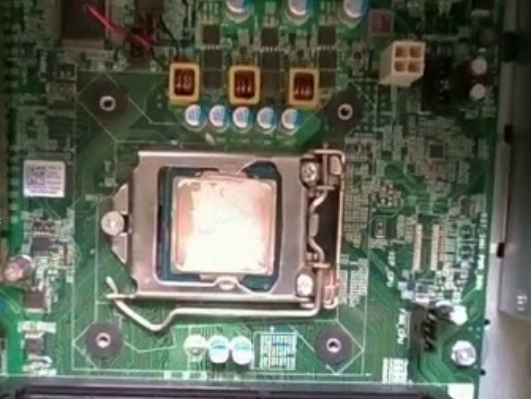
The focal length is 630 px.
<question>From this photo, how wide is the CPU socket?</question>
<answer>51 mm.</answer>
